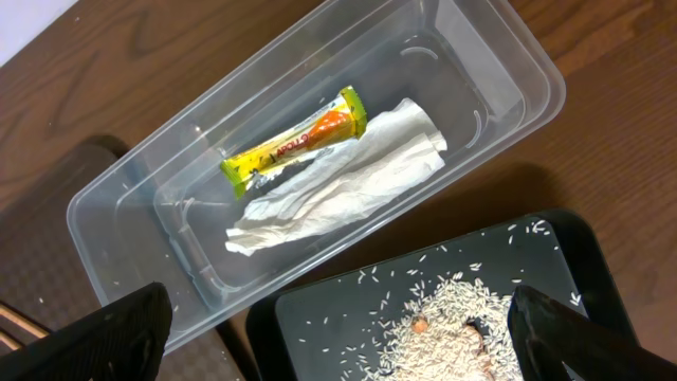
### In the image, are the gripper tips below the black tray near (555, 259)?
Yes.

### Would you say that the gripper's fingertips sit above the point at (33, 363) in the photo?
Yes.

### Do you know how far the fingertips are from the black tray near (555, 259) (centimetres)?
About 24.7 cm straight-line.

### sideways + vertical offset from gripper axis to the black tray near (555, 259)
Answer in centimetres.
Shift 17.3 cm to the right and 9.1 cm down.

